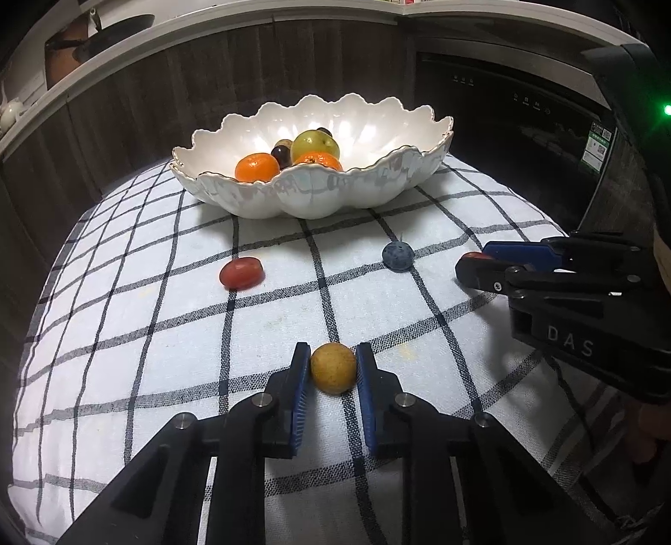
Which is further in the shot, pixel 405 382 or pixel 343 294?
pixel 343 294

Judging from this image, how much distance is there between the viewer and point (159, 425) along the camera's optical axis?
0.321 ft

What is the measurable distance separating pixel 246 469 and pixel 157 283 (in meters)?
0.179

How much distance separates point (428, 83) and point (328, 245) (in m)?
0.702

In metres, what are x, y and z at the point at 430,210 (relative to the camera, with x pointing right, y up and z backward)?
(0.083, 0.054, -0.214)

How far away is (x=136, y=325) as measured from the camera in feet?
0.475

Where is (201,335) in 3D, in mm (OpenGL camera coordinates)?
(-80, -37, -140)

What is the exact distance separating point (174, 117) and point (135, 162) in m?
0.168

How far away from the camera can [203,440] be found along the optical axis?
0.059 metres

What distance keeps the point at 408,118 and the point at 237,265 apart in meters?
0.267

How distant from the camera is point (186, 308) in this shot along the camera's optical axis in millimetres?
155

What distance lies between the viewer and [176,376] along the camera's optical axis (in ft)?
0.393

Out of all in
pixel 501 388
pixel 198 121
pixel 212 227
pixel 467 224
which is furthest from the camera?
pixel 198 121

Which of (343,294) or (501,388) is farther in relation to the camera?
(343,294)

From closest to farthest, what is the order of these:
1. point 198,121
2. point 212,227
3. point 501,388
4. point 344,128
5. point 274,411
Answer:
point 274,411, point 501,388, point 212,227, point 344,128, point 198,121

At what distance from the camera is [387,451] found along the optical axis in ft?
0.197

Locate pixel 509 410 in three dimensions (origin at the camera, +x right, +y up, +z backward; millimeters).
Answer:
(86, -67, -96)

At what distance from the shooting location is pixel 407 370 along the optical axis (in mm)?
120

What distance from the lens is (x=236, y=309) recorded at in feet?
0.503

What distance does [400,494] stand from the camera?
7.7cm

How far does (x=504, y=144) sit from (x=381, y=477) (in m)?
0.642

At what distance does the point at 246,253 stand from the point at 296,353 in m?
0.107

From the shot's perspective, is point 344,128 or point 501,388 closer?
point 501,388
